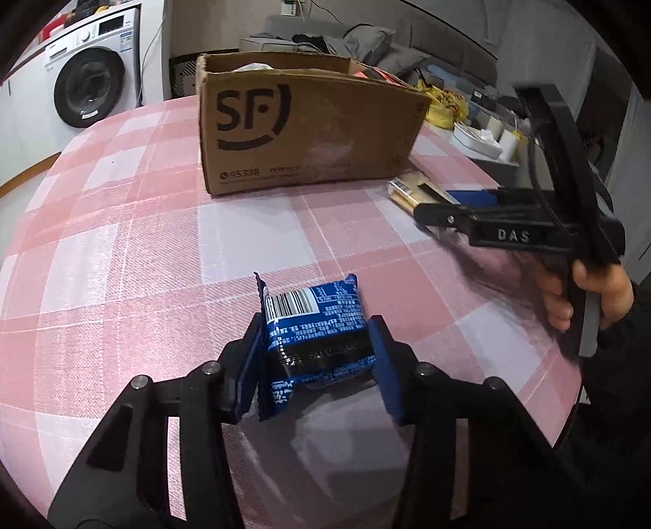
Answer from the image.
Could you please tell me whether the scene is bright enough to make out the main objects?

Yes, the lighting is soft but bright enough to see the main objects clearly.

The pink-and-white checked tablecloth at 142,244 vs the small blue foil snack packet at 315,326: is the first one nearer the camera? (yes/no)

No

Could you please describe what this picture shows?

A black gripper is positioned around a small blue packet on a pink-and-white checked tablecloth, with a cardboard box behind it and a hand holding another black gripper device on the right.

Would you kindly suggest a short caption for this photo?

Gripper reaching for a blue packet

Is the spot at 511,127 nearer to the camera than the open brown cardboard shipping box at 309,130, or the other way round? Answer in a sentence.

Checking the open brown cardboard shipping box at 309,130 against the spot at 511,127, the one with less depth is the open brown cardboard shipping box at 309,130.

Could you work out the distance between the open brown cardboard shipping box at 309,130 and the spot at 149,263 in mm? Answer in a sentence.

The open brown cardboard shipping box at 309,130 and the spot at 149,263 are 172 millimetres apart.

Can you tell me whether the spot at 261,103 or the spot at 161,227 is closer to the camera? Answer in a sentence.

Of the spot at 161,227 and the spot at 261,103, the one nearer the lens is the spot at 261,103.

